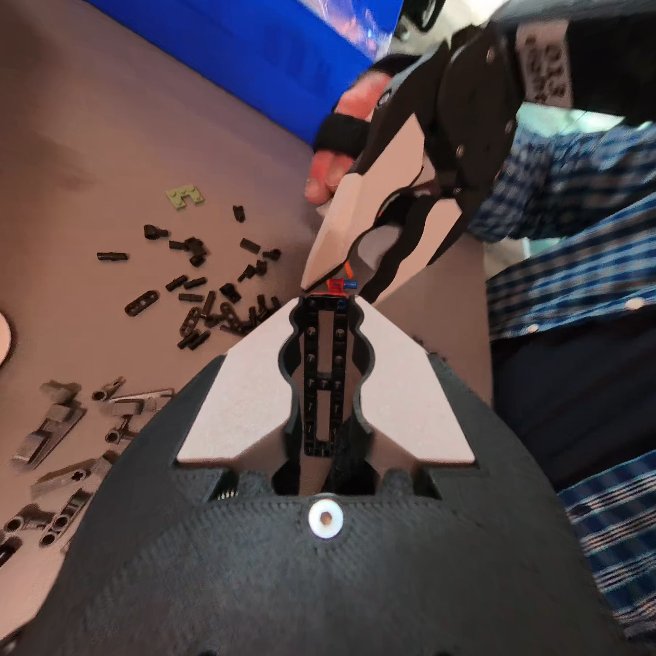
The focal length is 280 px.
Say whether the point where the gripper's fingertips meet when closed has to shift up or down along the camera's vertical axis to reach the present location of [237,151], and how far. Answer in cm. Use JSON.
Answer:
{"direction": "up", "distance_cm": 15.4}

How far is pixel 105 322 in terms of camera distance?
0.602ft

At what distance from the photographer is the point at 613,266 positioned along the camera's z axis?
264 millimetres

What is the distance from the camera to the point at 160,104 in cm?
24.3

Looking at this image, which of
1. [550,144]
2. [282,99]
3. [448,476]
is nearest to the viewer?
[448,476]

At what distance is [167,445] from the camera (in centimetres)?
6.6

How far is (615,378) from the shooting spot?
226 millimetres

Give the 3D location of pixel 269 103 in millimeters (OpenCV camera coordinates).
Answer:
(-58, -225, 275)

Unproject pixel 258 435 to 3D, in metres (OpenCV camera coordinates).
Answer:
(-0.017, 0.026, 0.068)

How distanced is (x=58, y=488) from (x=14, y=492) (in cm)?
2.0

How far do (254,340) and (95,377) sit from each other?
143 mm

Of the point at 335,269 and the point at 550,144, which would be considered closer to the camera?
the point at 335,269

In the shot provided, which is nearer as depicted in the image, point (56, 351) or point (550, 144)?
point (56, 351)

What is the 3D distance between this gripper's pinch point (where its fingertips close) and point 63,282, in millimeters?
176

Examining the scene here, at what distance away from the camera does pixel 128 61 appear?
241 millimetres

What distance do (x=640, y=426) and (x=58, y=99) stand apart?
0.500 m

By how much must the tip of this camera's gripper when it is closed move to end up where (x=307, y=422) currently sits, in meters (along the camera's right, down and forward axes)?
(-0.013, 0.074, 0.020)

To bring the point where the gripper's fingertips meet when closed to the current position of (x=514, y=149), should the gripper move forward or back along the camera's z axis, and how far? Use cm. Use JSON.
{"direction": "forward", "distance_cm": 17.0}

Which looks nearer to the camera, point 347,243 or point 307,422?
point 347,243

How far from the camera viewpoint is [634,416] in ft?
0.684

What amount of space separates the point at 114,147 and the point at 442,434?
0.298 meters

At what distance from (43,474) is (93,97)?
0.275 m

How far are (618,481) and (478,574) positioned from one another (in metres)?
0.252

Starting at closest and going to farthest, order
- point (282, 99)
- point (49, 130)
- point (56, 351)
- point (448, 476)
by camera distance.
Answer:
1. point (448, 476)
2. point (56, 351)
3. point (49, 130)
4. point (282, 99)

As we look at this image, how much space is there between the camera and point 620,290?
0.251 meters

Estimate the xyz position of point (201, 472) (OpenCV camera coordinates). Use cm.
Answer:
(-2.8, 3.2, 6.0)

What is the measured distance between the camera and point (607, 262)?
0.891 feet
